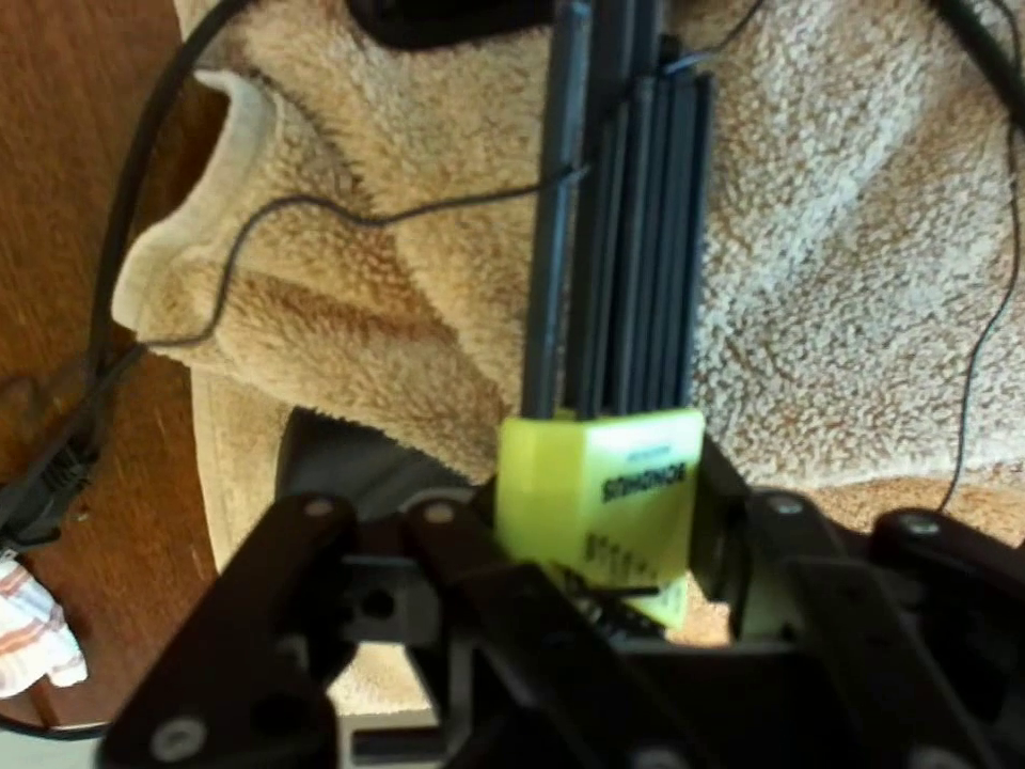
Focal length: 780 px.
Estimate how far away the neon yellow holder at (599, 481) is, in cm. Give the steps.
Real size ≈ 3.0 cm
Opposite edges: (599, 419), (599, 589)
Size in the image = 589 − 419 = 170 px
Distance = focal length × real size / size in the image = 780 × 3.0 / 170 = 13.8 cm
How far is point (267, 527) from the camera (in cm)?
11.9
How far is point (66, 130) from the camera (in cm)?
19.7
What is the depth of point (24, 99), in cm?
19.1
